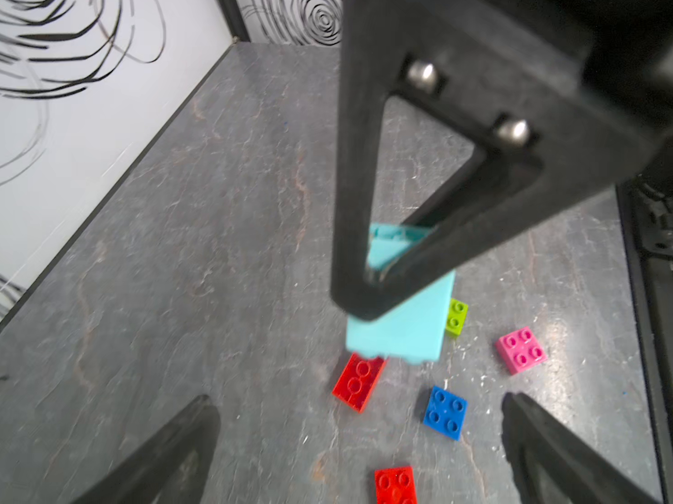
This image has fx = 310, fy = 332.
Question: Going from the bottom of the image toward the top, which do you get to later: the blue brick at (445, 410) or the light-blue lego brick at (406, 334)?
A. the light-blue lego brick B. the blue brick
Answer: A.

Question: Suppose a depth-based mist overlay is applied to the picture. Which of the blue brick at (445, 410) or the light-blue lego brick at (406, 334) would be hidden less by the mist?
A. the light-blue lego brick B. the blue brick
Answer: A.

